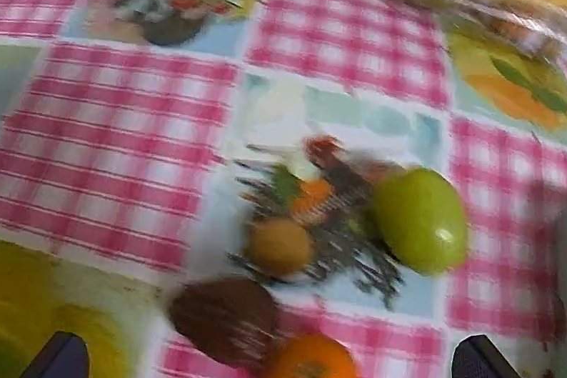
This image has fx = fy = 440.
(1) If the photo were cut along a vertical line running between the green fruit at pixel <422, 220> and the dark brown avocado, which piece would hold the green fruit at pixel <422, 220>, the right or left one?
Solution: right
(2) Suppose the frame gets spun around a half turn. Would the green fruit at pixel <422, 220> then be to the right or left of the dark brown avocado?
Solution: left
